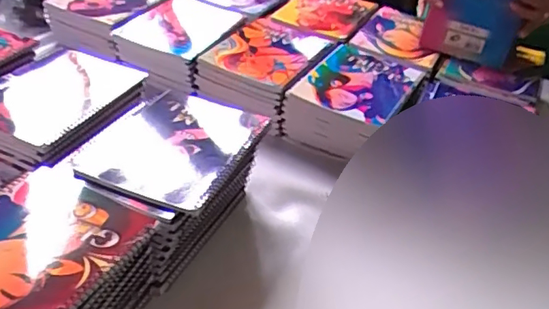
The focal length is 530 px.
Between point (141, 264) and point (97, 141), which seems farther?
point (97, 141)

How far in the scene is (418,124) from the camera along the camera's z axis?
0.73 metres

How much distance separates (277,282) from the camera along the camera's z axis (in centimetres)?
59.1

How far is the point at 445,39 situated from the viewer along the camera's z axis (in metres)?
0.89

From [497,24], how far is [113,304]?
0.71 metres

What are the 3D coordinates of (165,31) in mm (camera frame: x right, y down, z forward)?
(-179, -201, 860)

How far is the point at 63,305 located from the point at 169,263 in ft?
0.52

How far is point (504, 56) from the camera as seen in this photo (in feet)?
2.81

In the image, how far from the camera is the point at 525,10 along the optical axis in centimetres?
81.3

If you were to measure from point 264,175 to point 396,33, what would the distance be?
400 millimetres

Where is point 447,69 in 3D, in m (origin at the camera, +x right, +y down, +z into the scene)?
(0.285, -0.140, 0.866)

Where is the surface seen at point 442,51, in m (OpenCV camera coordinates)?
(0.287, -0.176, 0.900)

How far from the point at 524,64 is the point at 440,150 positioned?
30.1cm

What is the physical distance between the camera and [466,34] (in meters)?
0.87

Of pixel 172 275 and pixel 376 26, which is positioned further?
pixel 376 26

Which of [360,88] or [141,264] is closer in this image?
[141,264]

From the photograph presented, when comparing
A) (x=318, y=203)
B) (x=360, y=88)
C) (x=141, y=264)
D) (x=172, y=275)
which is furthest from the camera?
(x=360, y=88)

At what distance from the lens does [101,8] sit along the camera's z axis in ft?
2.91

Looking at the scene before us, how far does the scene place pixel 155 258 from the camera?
540 mm

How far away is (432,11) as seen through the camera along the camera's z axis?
876 mm

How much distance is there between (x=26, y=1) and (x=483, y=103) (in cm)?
81.4

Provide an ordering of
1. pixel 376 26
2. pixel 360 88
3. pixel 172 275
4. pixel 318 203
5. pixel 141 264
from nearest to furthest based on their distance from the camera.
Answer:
pixel 141 264 < pixel 172 275 < pixel 318 203 < pixel 360 88 < pixel 376 26

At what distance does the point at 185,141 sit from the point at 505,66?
0.57 metres
